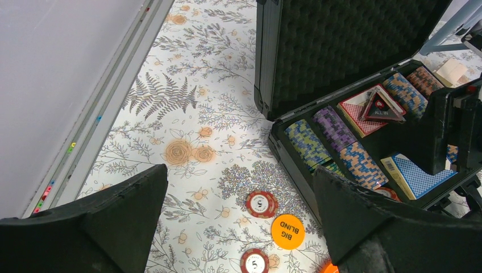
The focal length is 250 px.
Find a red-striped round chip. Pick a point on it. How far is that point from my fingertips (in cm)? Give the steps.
Where the fingertips would meet: at (238, 170), depth ~ 14.9 cm
Red-striped round chip: at (255, 261), depth ~ 33.5 cm
Ahead = object depth - fingertip depth = 33.5 - 14.9 = 18.6 cm
Right of the fingertips ~ 2.1 cm
Down from the fingertips ~ 14.9 cm
Straight-line distance = sqrt(ahead**2 + right**2 + down**2) = sqrt(18.6**2 + 2.1**2 + 14.9**2) = 23.9 cm
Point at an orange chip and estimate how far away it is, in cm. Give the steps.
Location: (286, 227)
Opposite edges: (288, 214), (288, 249)
Size in the image = 249 - 214 = 35 px
Physical size ~ 4.7 cm
Depth = focal length * physical size / size in the image = 250 * 4.7 / 35 = 33.6 cm
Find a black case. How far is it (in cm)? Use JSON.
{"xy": [335, 45], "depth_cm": 34.6}
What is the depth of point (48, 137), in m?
0.398
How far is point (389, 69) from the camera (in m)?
0.428
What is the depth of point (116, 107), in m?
0.428
